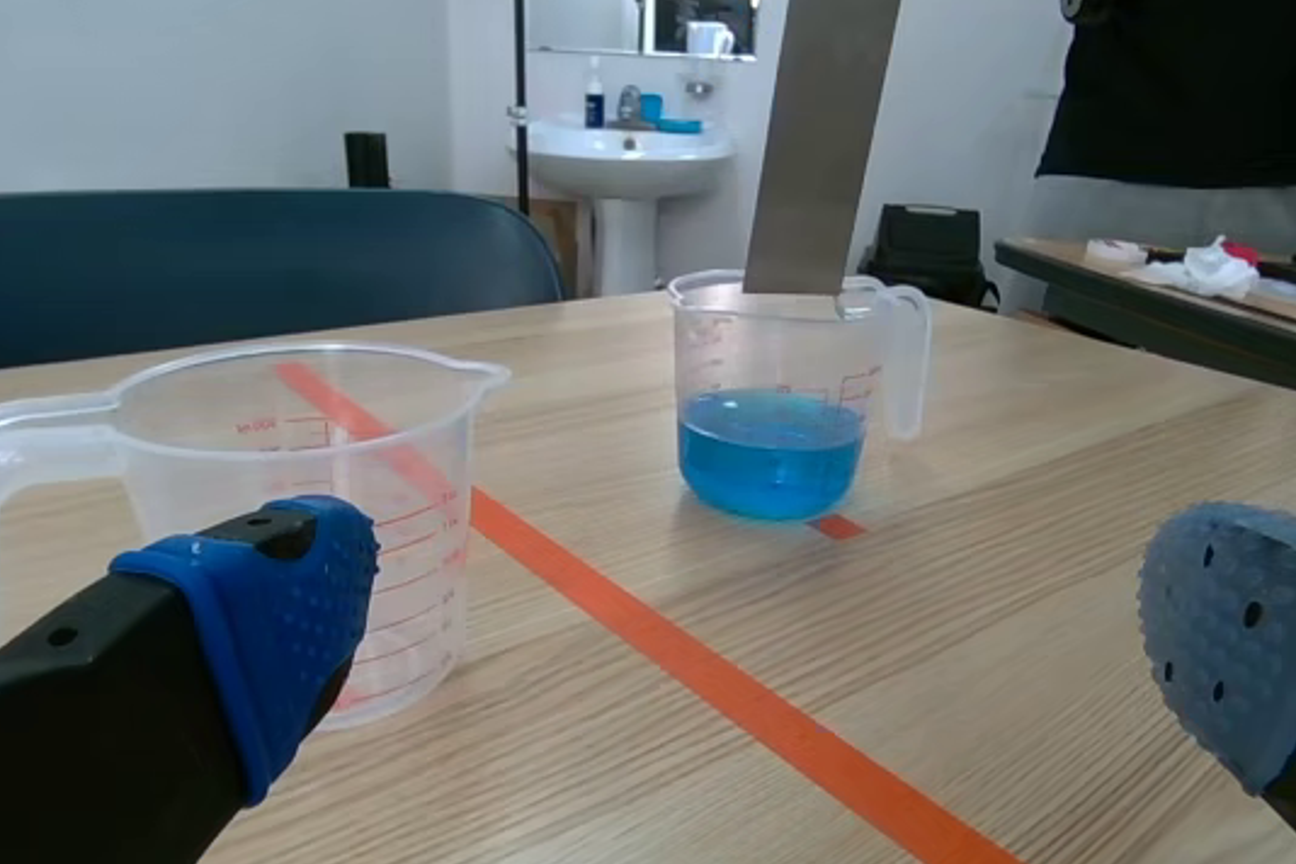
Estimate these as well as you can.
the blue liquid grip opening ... 7.4 cm
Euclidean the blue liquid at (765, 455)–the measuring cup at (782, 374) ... 3.4 cm
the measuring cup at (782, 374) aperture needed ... 8.9 cm
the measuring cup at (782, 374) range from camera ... 35.8 cm
